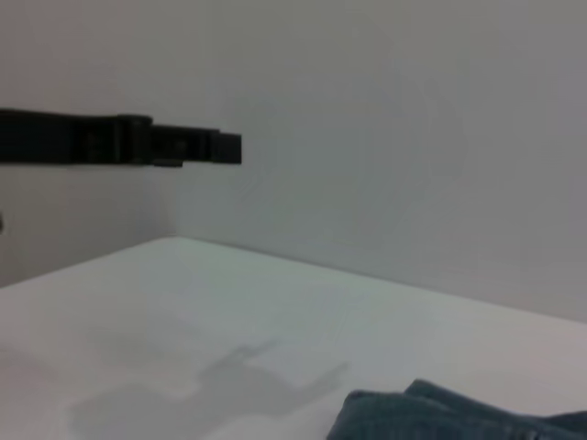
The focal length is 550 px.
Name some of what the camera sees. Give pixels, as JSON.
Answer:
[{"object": "shorts", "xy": [458, 416]}]

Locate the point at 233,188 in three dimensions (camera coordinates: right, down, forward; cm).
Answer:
(-8.5, -4.2, 71.0)

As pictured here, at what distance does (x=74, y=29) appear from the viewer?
0.811 meters

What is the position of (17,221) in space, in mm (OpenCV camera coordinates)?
(-546, 0, 1086)

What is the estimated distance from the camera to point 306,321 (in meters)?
0.513

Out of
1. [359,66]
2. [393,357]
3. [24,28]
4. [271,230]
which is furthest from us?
[24,28]

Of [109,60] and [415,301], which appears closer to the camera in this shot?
[415,301]

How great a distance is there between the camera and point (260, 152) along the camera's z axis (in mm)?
660

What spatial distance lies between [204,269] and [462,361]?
1.119 ft

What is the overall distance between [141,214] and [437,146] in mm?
495

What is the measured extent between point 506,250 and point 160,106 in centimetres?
47.7

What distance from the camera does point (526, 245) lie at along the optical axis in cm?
48.8

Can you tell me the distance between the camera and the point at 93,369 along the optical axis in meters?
0.450

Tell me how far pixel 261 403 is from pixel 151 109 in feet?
1.607

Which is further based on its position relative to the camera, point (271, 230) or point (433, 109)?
point (271, 230)

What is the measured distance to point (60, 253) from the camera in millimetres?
1017

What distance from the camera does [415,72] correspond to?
50.6 centimetres

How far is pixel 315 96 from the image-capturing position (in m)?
0.587
